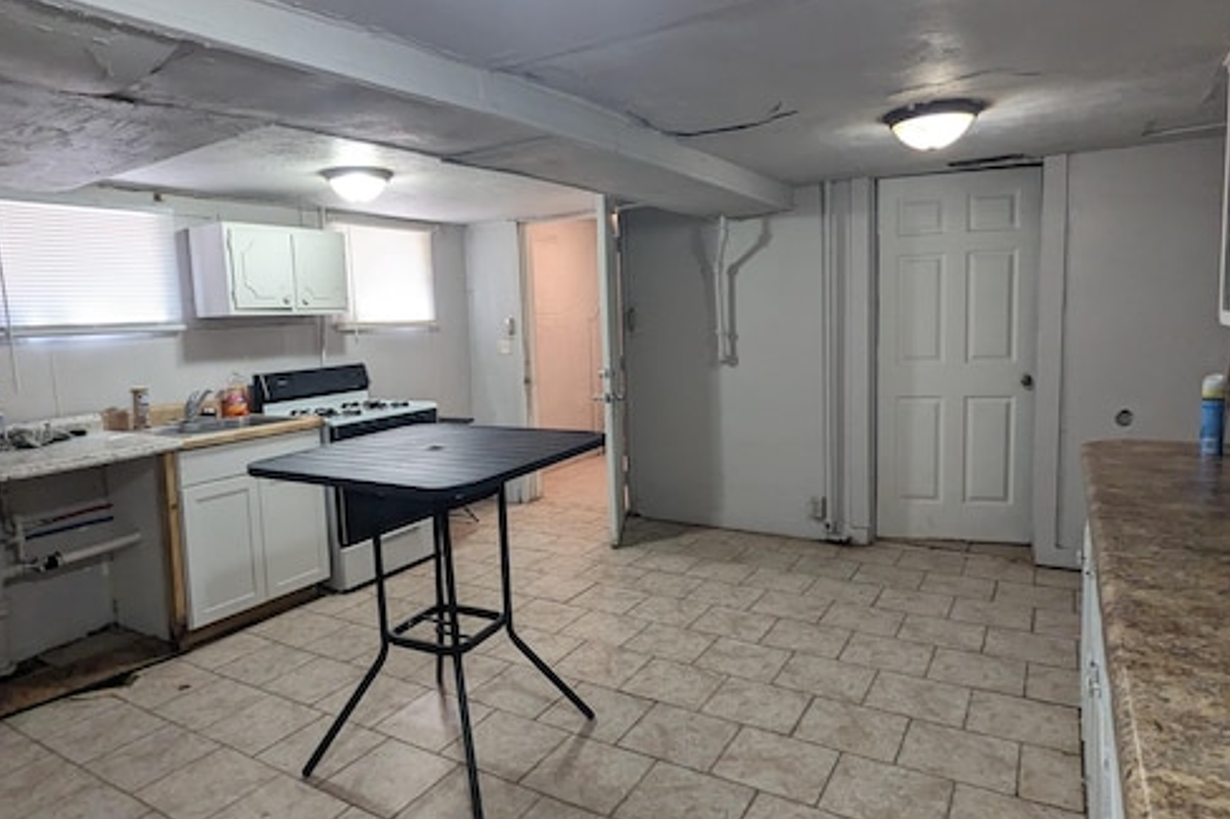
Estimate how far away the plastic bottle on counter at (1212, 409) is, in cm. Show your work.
Opposite edges: (1214, 372), (1210, 456)
Real size ≈ 25.1 cm
Apparent size = sqrt((1214 - 1210)^2 + (456 - 372)^2) = 84 px
Focal length ≈ 780 px
Distance from the camera = focal length * real size / apparent size = 780 * 25.1 / 84 = 233.1 cm
